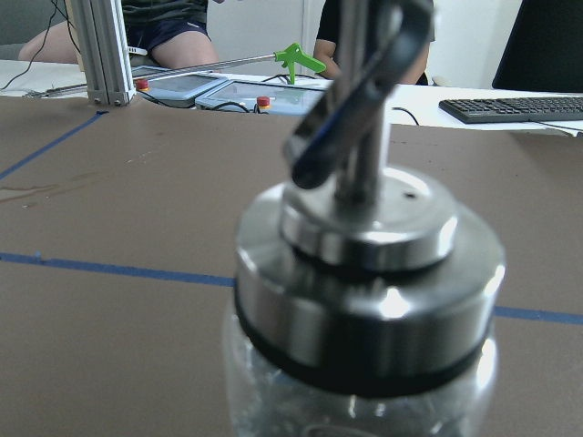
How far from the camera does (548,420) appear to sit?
0.229m

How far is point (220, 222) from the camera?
39.0cm

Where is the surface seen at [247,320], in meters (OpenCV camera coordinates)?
(-0.008, 0.019, 0.077)

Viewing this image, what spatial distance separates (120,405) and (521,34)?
2.404 ft

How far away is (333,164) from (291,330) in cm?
2.8

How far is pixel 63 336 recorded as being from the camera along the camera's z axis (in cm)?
26.8

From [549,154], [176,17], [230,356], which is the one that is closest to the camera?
[230,356]

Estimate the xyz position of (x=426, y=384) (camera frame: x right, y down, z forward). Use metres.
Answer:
(0.022, 0.028, 0.070)

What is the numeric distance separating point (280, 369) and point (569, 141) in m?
0.687

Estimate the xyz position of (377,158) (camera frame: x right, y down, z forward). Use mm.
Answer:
(15, -10, 73)

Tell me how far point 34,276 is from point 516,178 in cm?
50.0

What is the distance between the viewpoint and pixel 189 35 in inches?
58.83

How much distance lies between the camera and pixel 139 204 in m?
0.414

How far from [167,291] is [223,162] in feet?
0.762

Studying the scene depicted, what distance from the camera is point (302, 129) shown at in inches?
2.98

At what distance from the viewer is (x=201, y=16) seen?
1.613 meters

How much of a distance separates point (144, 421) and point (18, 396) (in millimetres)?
74

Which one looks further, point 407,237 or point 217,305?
point 217,305

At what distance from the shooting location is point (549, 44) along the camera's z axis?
666mm

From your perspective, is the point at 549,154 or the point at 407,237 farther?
the point at 549,154

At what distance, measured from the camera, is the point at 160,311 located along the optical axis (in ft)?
0.952

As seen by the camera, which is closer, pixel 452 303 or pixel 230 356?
pixel 452 303

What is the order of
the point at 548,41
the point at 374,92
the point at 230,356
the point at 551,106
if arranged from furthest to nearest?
the point at 551,106
the point at 548,41
the point at 230,356
the point at 374,92
